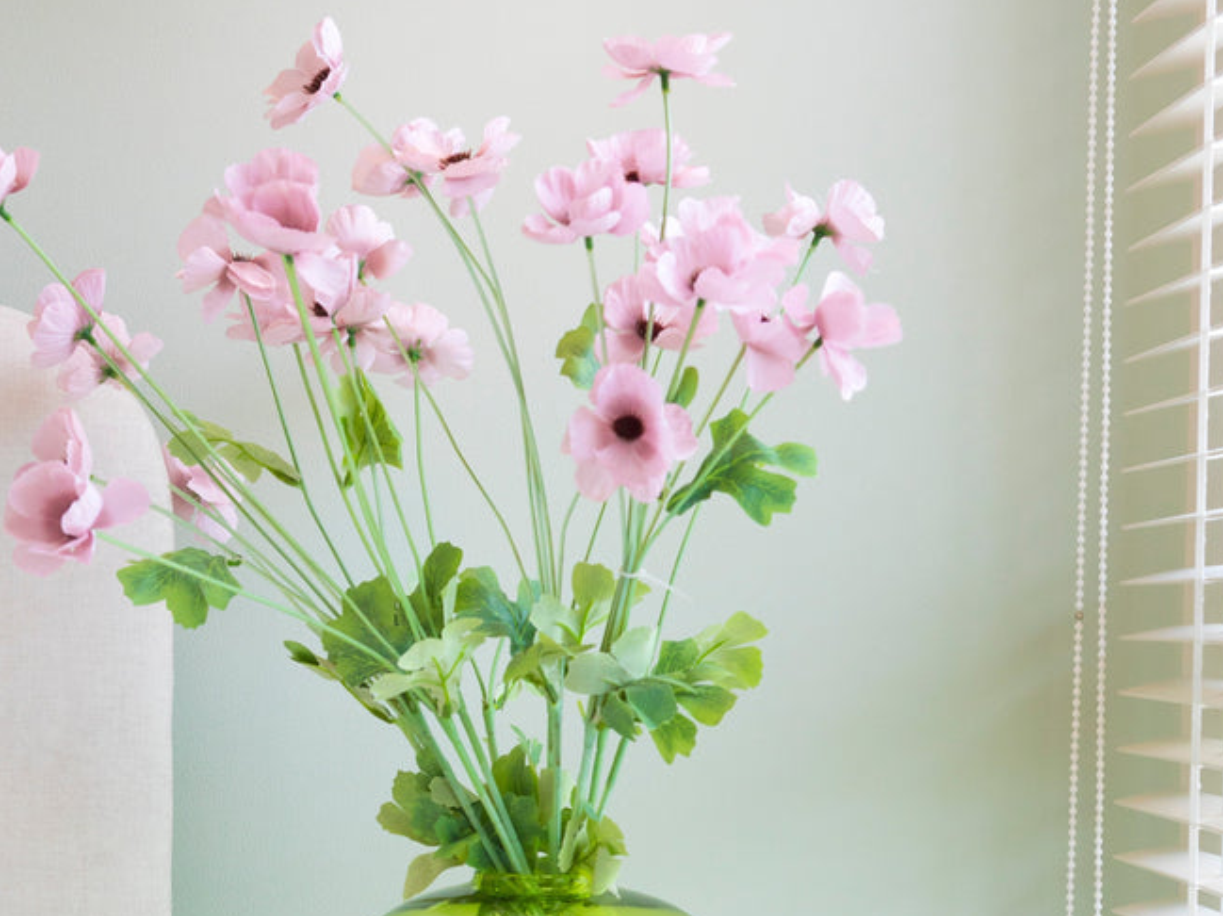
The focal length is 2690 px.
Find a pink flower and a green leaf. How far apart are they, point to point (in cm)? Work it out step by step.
Pink flower: at (65, 498), depth ~ 124.9 cm
Green leaf: at (747, 472), depth ~ 133.3 cm
Difference in the image plane ~ 32.5 cm
Depth difference = 133.3 - 124.9 = 8.4 cm
Distance = sqrt(difference in the image plane**2 + depth difference**2) = sqrt(32.5**2 + 8.4**2) = 33.6 cm
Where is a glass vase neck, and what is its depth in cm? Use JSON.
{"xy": [536, 886], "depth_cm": 135.6}
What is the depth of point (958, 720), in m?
1.674
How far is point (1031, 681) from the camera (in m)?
1.672
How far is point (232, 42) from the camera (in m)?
1.649
